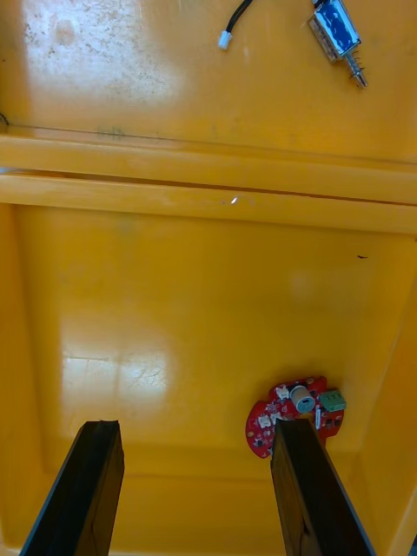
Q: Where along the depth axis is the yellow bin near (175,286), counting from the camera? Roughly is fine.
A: 26 centimetres, roughly.
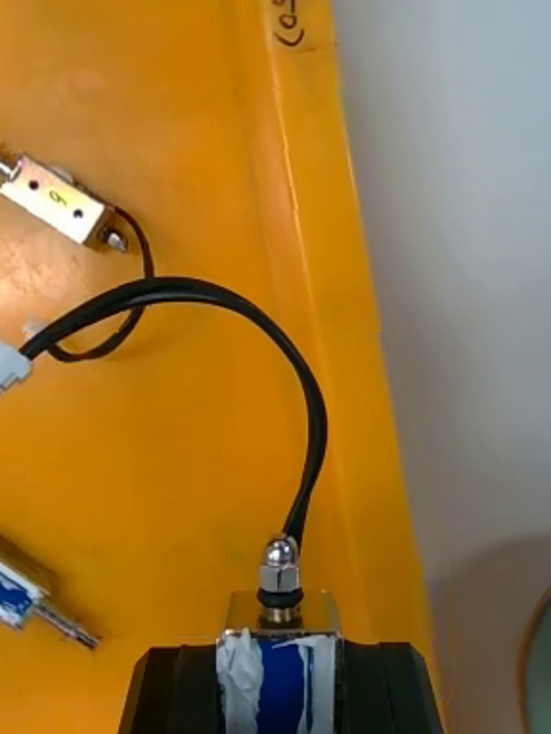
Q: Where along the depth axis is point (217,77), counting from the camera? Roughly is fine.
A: 23 centimetres, roughly.
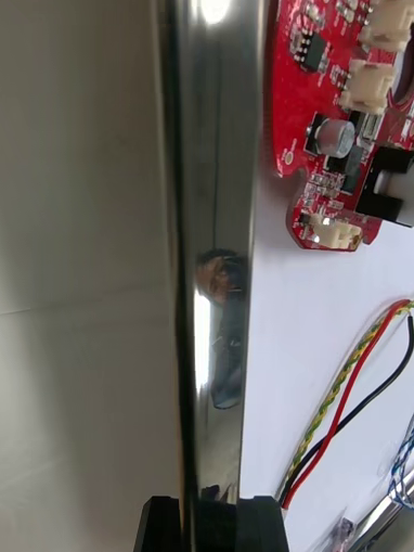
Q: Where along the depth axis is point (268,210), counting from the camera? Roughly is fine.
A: 15 centimetres, roughly.
